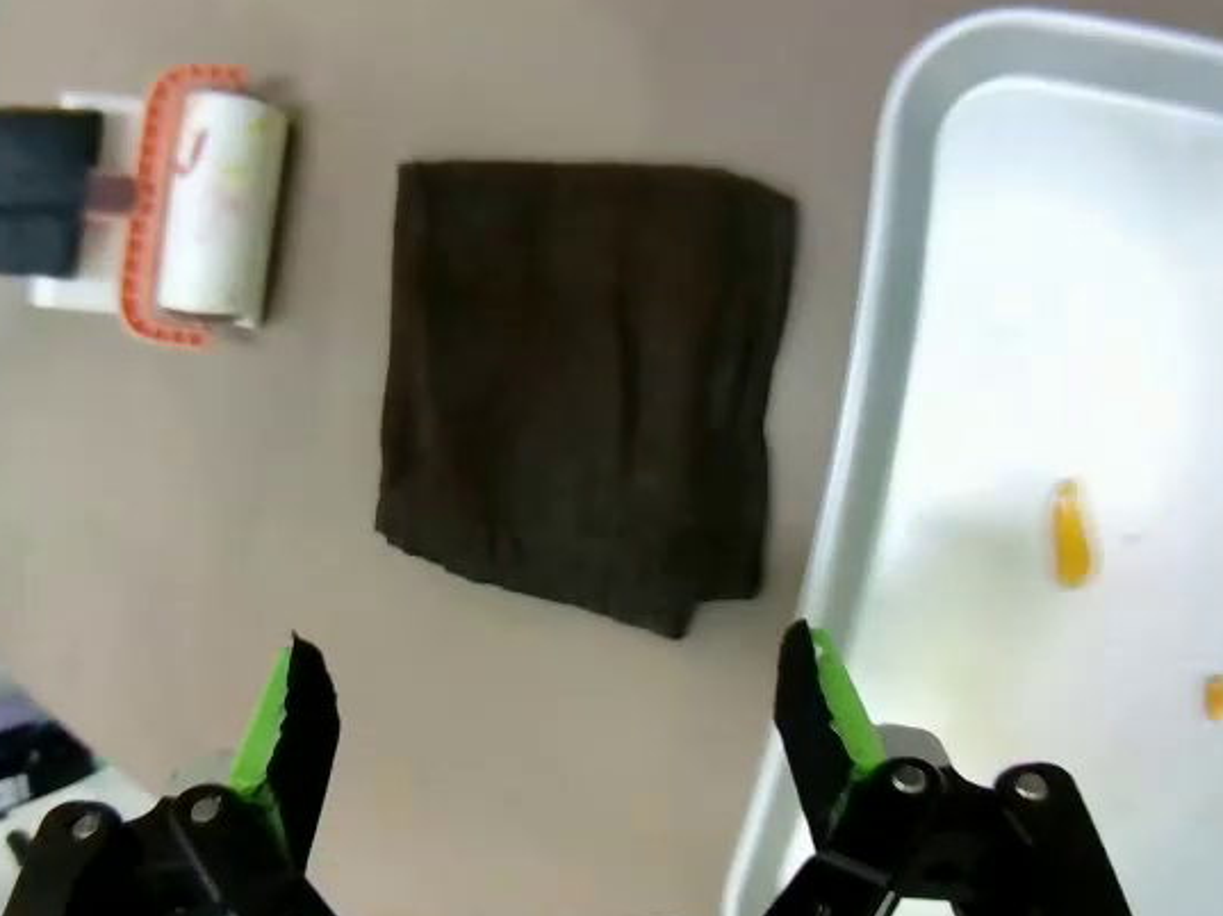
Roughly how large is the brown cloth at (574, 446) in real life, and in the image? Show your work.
Physical size ≈ 16.8 cm
Edge pixels: (560, 601), (601, 165)
Apparent size = √((601 - 560)² + (601 - 165)²) = 438 px
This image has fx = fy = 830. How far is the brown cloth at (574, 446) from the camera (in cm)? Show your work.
Depth = focal length · physical size / apparent size = 830 · 16.8 / 438 = 31.8 cm
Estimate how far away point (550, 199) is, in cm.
31.7
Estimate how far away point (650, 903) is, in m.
0.31
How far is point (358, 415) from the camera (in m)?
0.38
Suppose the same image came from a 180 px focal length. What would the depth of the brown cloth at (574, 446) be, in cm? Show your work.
Depth = focal length · physical size / apparent size = 180 · 16.8 / 438 = 6.9 cm
